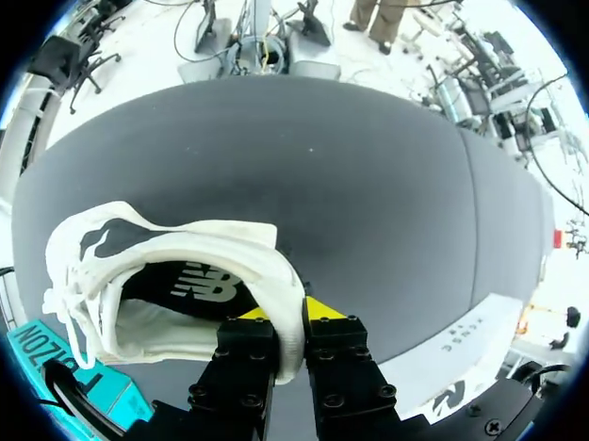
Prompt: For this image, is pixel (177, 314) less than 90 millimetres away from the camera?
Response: no

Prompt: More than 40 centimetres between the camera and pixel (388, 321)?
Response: no

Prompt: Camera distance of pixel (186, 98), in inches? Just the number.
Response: 7.2

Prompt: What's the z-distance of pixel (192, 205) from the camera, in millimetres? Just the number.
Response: 181

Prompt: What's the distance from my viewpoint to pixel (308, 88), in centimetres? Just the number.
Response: 20.8

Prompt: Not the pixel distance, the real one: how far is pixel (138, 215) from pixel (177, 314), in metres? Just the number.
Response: 0.123

